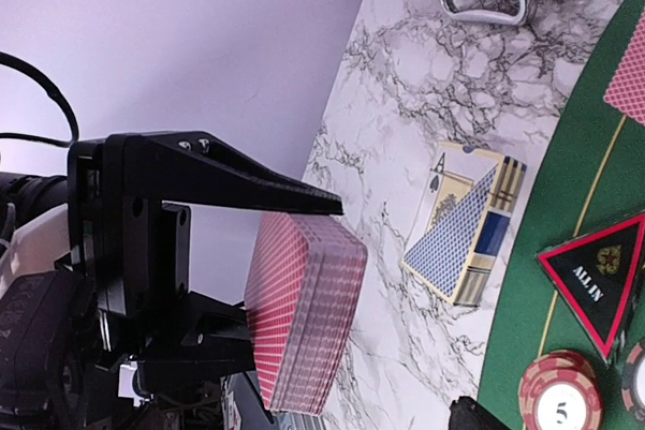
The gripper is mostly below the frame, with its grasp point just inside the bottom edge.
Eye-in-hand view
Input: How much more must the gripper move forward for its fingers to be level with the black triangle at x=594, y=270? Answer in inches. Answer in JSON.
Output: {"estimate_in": 1.7}
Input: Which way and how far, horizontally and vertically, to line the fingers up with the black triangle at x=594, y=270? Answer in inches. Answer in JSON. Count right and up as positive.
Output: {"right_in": 4.8, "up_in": 0.8}
